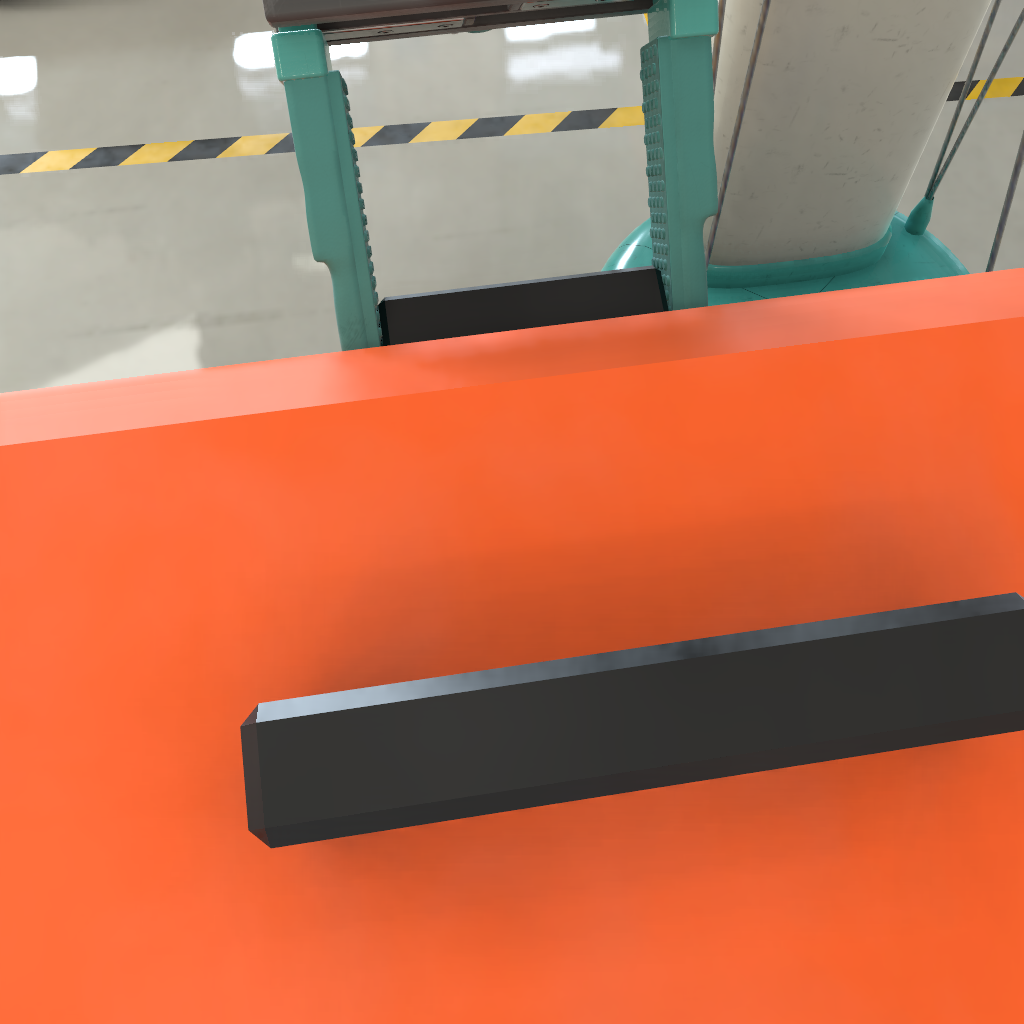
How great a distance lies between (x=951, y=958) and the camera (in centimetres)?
18.6

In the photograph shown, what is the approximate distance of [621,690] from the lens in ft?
0.51

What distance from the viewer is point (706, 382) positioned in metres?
0.21

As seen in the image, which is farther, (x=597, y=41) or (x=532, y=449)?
(x=597, y=41)

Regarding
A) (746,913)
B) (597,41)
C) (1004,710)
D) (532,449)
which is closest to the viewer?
(1004,710)

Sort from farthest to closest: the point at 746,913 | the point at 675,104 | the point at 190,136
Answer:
the point at 190,136
the point at 675,104
the point at 746,913

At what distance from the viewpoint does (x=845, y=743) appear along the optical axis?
155 mm

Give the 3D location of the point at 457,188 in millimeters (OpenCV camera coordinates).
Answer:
(-90, -535, 1625)

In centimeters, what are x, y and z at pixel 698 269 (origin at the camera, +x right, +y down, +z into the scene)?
(5.1, -6.7, 27.0)

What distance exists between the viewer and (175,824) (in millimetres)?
187

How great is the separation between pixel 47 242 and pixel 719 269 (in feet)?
3.50

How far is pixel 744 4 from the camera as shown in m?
0.94

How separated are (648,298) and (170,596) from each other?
15.1 cm

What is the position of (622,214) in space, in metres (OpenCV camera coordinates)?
(0.180, -0.483, 1.595)

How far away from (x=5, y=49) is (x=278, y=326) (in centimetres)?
86.3

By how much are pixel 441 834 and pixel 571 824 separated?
0.082 feet

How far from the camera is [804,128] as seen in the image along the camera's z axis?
1.05 m

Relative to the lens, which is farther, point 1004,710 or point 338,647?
point 338,647

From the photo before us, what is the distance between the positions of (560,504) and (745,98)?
74.7cm

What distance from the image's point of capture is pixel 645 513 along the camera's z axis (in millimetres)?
206

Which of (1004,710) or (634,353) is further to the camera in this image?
(634,353)

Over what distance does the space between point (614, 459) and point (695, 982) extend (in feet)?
0.34

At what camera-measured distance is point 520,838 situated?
7.42 inches
